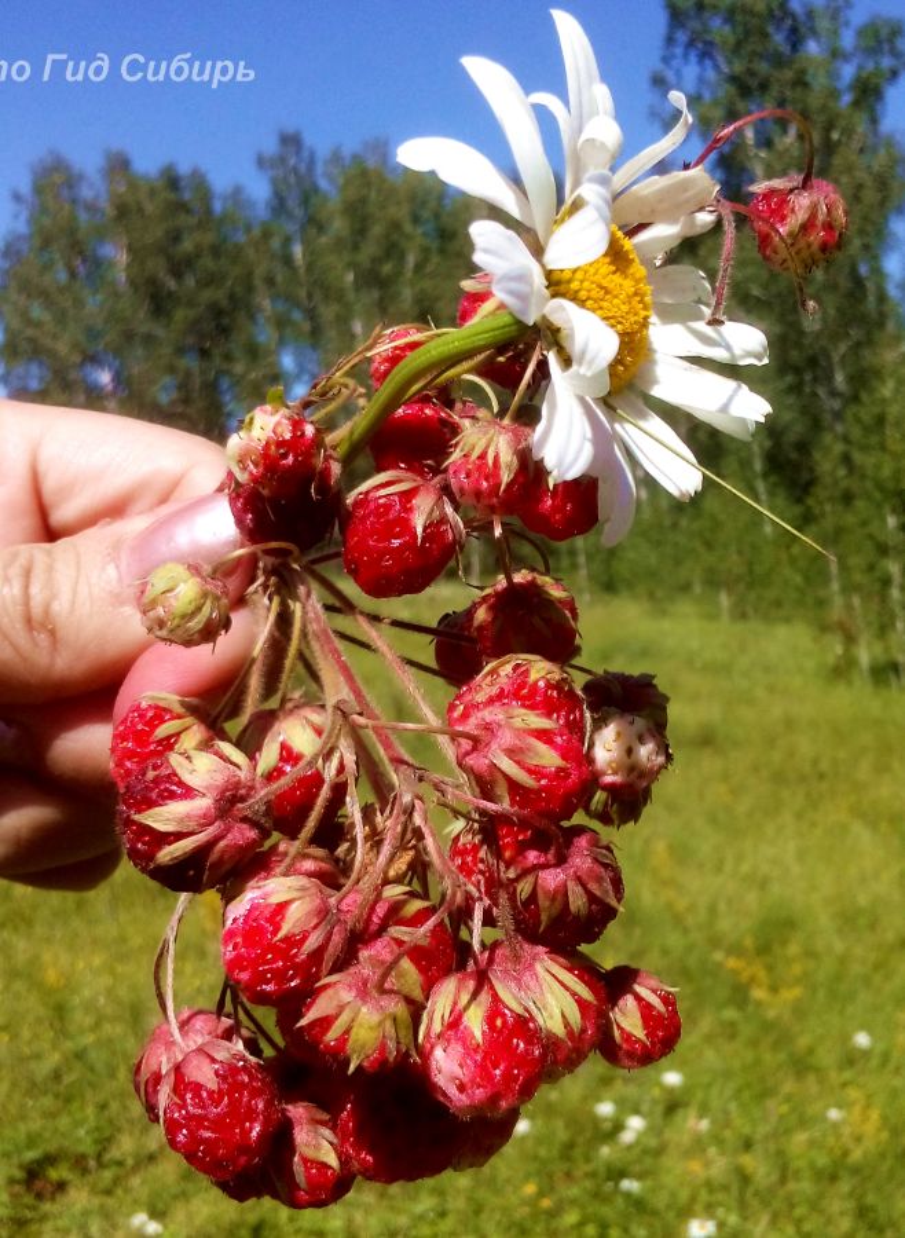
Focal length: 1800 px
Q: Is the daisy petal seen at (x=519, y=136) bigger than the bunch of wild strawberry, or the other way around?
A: The bunch of wild strawberry
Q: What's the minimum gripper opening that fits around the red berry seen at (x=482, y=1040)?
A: ~0.5 inches
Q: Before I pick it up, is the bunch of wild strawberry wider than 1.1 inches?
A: Yes
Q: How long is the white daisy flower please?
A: ~2.3 inches
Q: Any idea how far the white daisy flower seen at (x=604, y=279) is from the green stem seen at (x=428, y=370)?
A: ~1.0 inches
